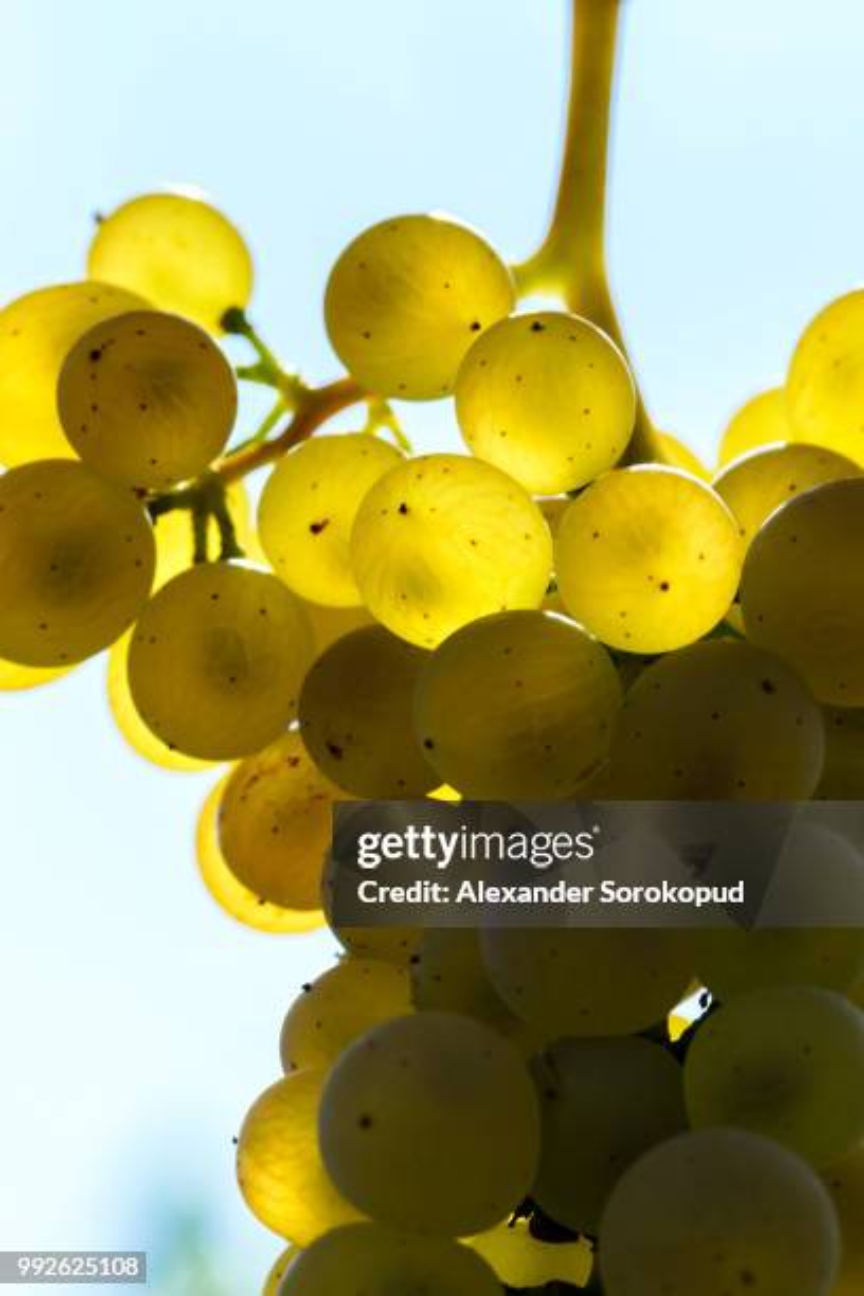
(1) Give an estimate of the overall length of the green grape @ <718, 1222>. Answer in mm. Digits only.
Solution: 15
